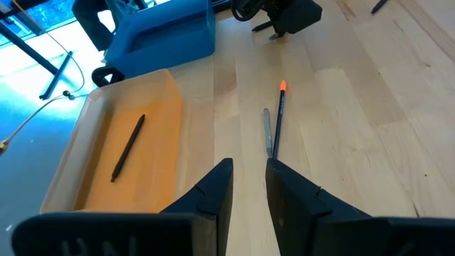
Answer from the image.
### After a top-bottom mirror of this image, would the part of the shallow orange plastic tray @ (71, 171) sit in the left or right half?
Left

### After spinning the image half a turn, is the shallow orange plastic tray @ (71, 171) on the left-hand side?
No

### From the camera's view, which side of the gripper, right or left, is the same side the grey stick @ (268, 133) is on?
Right

